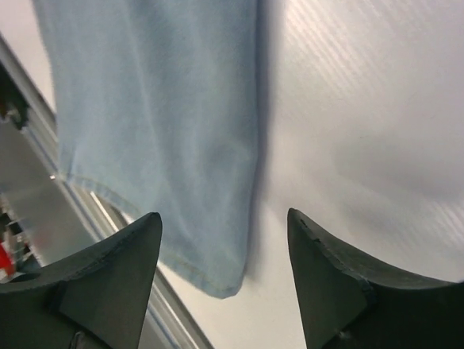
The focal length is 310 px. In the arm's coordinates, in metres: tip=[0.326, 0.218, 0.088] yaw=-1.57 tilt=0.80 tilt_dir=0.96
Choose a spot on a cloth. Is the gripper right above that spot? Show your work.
Cloth: at (152, 61)
Going straight down, the gripper lands at: (284, 176)
Gap right in the picture ≈ -0.094 m
Gap up in the picture ≈ 0.061 m
Picture right, in the arm's axes = (cos(yaw), sin(yaw)) = (cos(-1.57), sin(-1.57)) = (0.001, -1.000)
Picture up, in the arm's axes = (-sin(yaw), cos(yaw)) = (1.000, 0.001)
Move = gap right * picture right + gap up * picture up = -0.094 * (0.001, -1.000) + 0.061 * (1.000, 0.001) = (0.061, 0.094) m
Goal = tip + move = (0.326, 0.218) + (0.061, 0.094) = (0.387, 0.312) m
Distance to move = sqrt(0.061^2 + 0.094^2) = 0.112 m
Lined up (within 0.02 m)? 0.112 >= 0.02, so no
